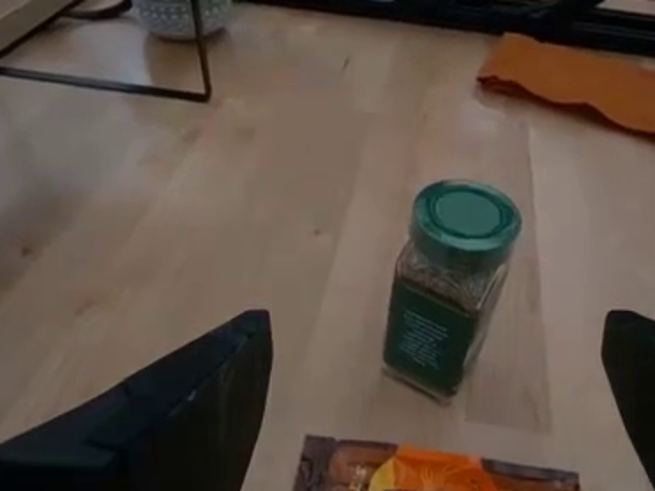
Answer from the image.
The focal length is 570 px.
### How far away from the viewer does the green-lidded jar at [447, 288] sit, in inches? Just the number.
9.2

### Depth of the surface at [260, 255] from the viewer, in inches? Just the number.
14.2

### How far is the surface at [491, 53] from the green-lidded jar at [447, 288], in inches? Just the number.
15.9

